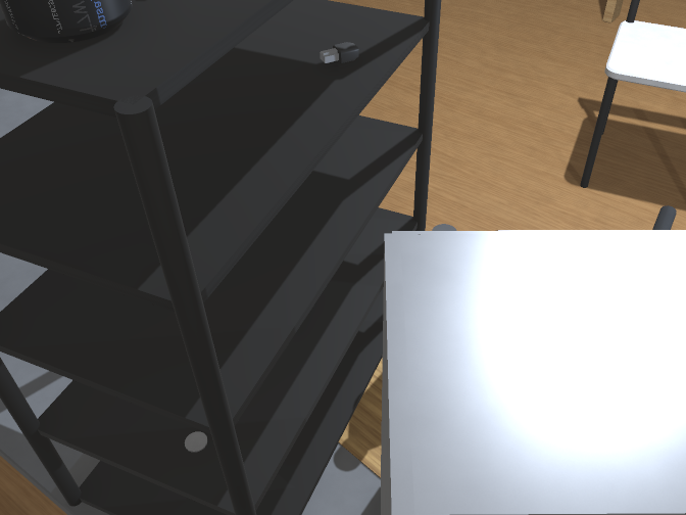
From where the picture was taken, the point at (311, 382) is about 28.1in away.
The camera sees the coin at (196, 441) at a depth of 26.1in.
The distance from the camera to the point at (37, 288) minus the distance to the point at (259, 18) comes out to 9.0in.
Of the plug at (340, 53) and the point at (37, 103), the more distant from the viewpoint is the point at (37, 103).
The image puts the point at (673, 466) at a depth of 14.4in.
